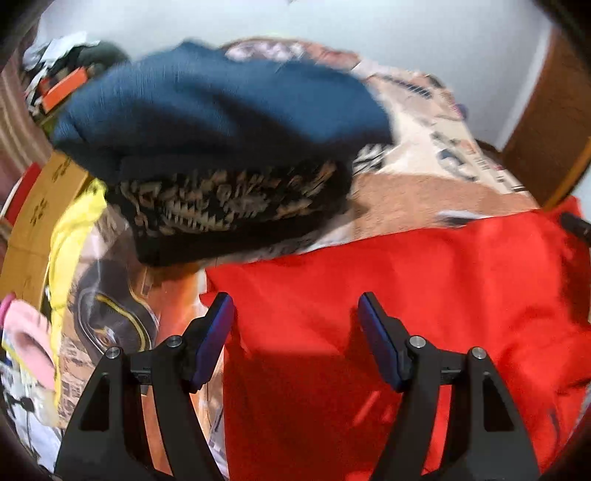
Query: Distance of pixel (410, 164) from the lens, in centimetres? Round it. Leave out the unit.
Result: 25
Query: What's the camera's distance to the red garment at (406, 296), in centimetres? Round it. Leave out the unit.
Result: 14
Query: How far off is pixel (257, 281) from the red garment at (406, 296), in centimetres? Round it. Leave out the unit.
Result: 10
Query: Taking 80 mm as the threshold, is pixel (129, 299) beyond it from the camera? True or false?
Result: True.
